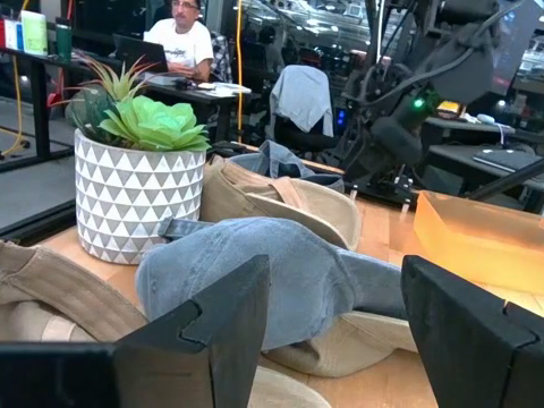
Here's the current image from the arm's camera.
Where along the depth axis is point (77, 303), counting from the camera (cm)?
26.9 cm
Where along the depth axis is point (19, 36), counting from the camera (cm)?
250.9 cm
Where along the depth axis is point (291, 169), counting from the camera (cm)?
71.1 cm
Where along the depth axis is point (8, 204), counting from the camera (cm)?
230.3 cm
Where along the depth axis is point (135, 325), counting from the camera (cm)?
29.0 cm
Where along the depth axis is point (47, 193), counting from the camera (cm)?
253.1 cm
